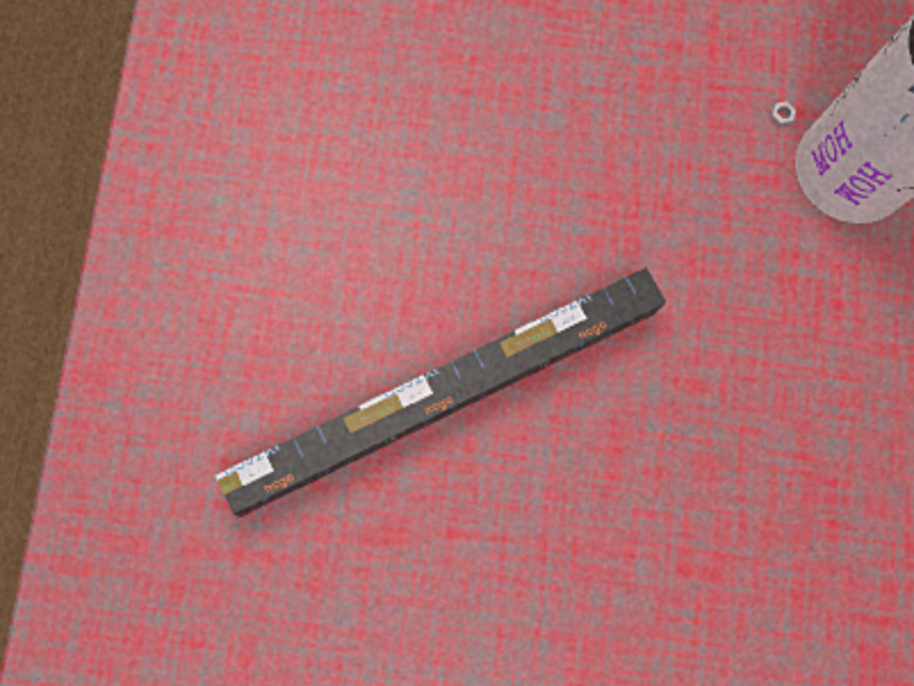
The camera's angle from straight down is 15 deg.
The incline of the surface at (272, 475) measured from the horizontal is 0 deg.
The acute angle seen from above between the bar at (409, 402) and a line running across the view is 27 deg.
